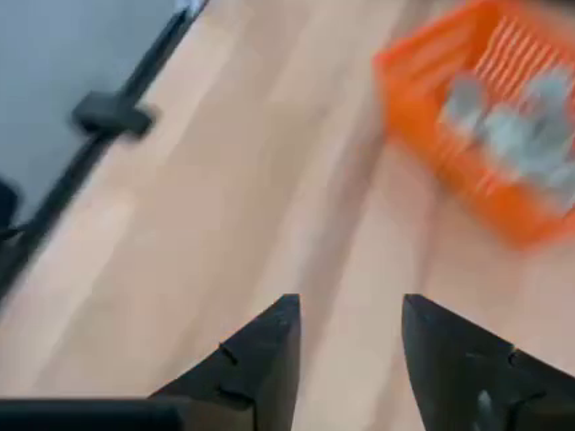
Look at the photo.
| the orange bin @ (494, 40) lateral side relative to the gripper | right |
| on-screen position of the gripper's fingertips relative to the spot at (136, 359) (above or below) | above |
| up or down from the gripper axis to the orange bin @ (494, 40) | up |
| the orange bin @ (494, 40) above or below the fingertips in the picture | above |
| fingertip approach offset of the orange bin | 23 cm |
